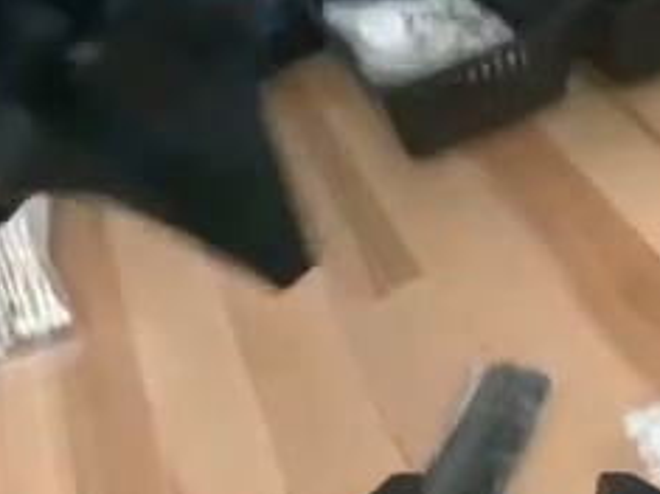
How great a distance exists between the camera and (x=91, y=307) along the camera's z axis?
45.8 cm

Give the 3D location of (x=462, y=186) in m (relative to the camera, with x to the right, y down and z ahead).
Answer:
(0.065, -0.029, 0.444)

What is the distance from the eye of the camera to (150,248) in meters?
0.479

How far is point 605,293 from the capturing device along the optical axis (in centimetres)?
36.7

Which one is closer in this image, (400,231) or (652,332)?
(652,332)

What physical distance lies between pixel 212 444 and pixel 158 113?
0.560 feet

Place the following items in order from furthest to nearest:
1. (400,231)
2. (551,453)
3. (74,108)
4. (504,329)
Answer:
1. (400,231)
2. (504,329)
3. (551,453)
4. (74,108)

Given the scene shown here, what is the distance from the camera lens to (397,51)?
18.95 inches

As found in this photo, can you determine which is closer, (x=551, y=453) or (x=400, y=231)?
(x=551, y=453)

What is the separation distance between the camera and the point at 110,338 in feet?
1.431

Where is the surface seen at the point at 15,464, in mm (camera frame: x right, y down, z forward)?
(-132, 93, 394)

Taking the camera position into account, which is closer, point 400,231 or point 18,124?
point 18,124

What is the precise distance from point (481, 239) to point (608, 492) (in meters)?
0.319

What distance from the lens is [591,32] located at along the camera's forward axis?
450 mm

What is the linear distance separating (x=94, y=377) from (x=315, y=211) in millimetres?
132

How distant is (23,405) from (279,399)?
0.124 m

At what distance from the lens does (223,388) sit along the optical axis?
0.391m

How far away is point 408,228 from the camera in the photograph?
432 mm

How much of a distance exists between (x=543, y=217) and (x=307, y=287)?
0.369 ft

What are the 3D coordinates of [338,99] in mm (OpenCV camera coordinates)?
(7, -82, 532)

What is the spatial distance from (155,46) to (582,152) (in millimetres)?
258

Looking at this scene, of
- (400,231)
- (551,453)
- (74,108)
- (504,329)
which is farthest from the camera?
(400,231)

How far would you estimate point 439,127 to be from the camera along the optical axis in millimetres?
456
